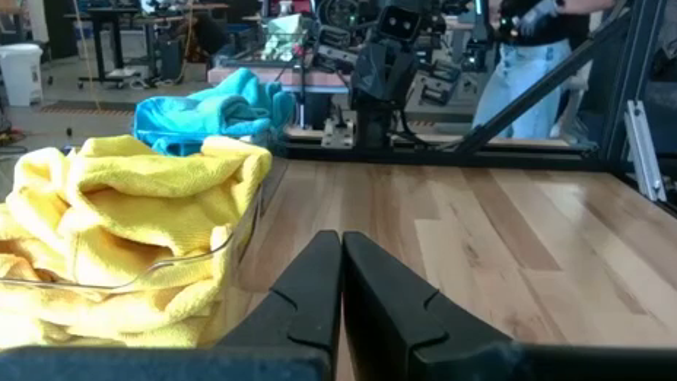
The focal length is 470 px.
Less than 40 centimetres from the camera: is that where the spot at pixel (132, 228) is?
yes
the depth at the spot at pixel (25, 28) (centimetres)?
Approximately 451.5 centimetres.
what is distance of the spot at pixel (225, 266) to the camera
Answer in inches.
It's about 11.4 inches away.
